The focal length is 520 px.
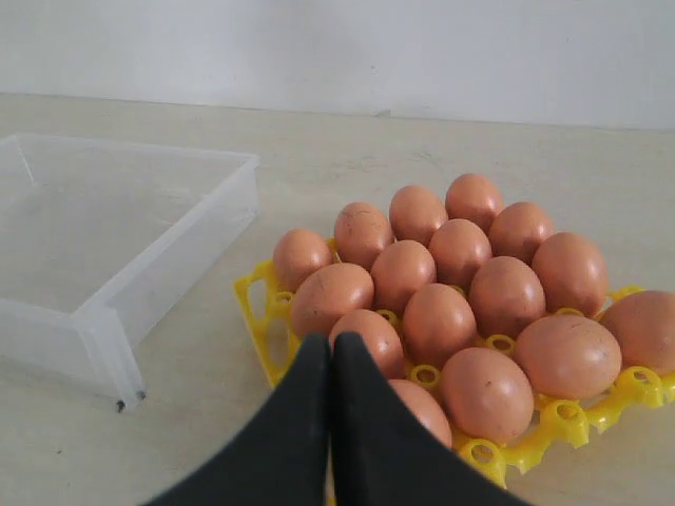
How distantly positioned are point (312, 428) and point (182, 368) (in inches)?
11.81

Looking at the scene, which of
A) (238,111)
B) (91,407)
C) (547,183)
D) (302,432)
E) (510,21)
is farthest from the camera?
(238,111)

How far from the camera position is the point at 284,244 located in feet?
1.142

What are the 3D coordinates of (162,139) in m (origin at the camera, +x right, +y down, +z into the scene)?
(-0.233, -0.125, 0.702)

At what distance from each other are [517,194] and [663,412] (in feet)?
0.835

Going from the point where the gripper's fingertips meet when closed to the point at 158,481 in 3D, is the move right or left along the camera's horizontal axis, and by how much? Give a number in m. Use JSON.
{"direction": "left", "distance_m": 0.096}

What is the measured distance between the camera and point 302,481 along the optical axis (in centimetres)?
6.4

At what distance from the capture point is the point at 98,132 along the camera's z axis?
74.4cm

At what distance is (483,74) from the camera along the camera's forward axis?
64.3 centimetres

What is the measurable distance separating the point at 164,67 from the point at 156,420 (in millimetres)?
618

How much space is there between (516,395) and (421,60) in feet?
1.680

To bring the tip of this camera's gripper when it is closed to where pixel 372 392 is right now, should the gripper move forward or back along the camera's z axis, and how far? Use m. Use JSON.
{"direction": "back", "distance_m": 0.031}

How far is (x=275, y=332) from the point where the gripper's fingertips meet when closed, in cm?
21.9

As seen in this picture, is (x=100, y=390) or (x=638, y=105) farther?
(x=638, y=105)

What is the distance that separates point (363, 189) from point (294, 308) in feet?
0.857

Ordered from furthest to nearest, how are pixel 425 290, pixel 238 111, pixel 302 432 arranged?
pixel 238 111, pixel 425 290, pixel 302 432

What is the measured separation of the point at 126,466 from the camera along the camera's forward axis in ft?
0.972

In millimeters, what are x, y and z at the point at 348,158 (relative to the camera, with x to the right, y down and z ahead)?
(15, -87, 609)

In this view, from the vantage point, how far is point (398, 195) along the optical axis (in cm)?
39.5

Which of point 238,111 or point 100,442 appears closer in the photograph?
point 100,442

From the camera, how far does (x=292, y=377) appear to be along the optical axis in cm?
9.4

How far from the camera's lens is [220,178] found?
1.697 feet

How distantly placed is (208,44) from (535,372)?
0.655 metres

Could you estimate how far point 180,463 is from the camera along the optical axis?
11.62 inches

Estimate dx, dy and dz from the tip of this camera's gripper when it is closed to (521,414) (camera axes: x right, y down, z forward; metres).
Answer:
(0.085, 0.051, 0.117)

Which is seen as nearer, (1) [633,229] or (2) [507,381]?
(2) [507,381]

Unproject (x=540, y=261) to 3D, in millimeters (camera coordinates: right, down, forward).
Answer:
(130, 19, 331)
